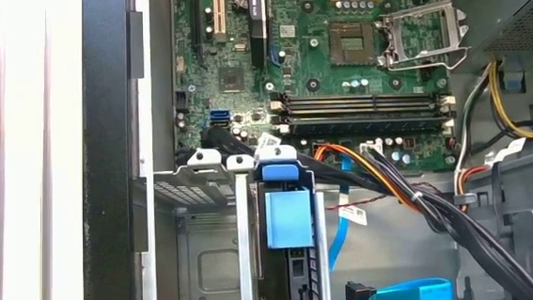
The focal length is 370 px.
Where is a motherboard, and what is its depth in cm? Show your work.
Location: (279, 63)
Opposite edges: (175, 71), (447, 71)
Apparent size = 447 - 175 = 272 px
Actual size ≈ 24.2 cm
Distance = focal length × actual size / apparent size = 370 × 24.2 / 272 = 32.9 cm
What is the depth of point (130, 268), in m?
0.150
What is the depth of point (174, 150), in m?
0.303
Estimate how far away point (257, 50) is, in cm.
27.5
